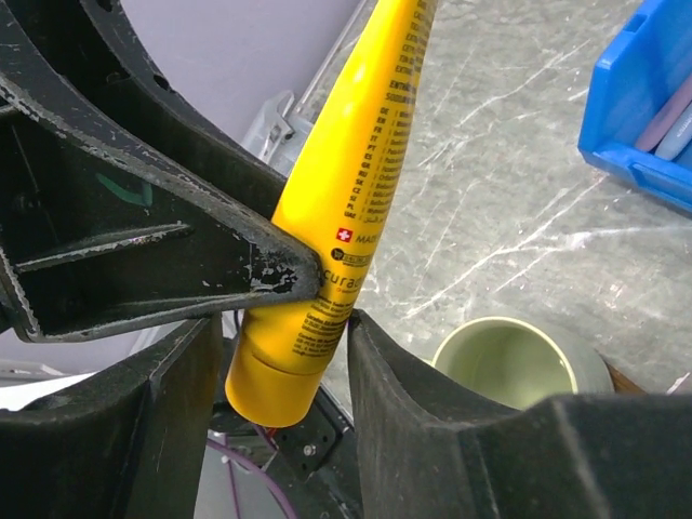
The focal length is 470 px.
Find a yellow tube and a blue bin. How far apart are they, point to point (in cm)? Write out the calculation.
Yellow tube: pixel (337, 195), depth: about 11.4 cm
Blue bin: pixel (675, 29), depth: about 30.9 cm
Difference in the image plane: about 27.7 cm
Depth difference = 30.9 - 11.4 = 19.5 cm
Distance = sqrt(difference in the image plane^2 + depth difference^2) = sqrt(27.7^2 + 19.5^2) = 33.9 cm
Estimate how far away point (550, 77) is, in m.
0.433
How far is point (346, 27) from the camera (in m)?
0.665
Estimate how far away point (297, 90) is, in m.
0.699
